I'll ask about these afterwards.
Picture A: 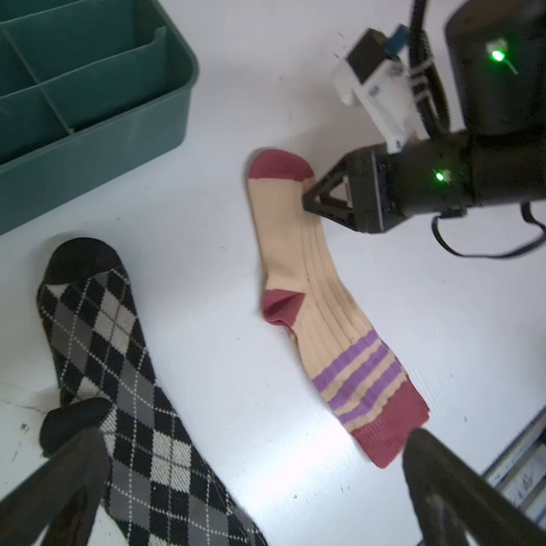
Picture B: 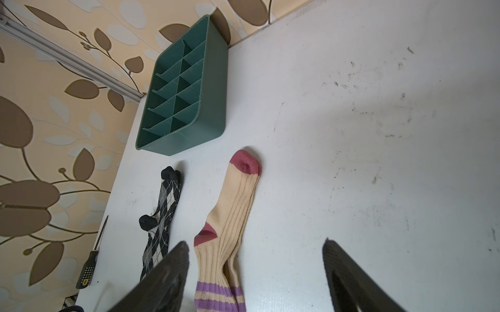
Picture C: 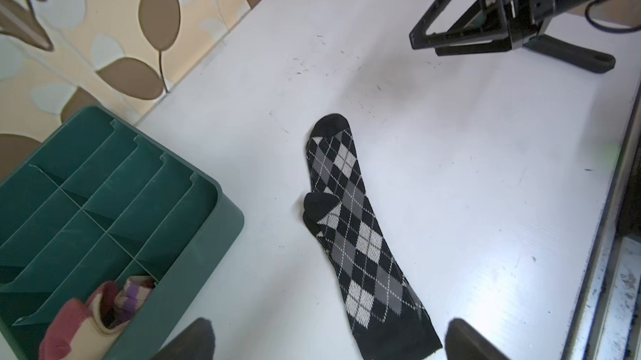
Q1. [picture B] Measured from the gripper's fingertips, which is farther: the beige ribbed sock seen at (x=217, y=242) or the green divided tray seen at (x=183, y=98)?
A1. green divided tray

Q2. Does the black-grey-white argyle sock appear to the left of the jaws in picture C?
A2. no

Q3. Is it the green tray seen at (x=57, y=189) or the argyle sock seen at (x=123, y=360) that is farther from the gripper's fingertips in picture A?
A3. green tray

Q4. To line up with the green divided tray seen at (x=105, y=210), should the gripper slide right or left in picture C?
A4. left

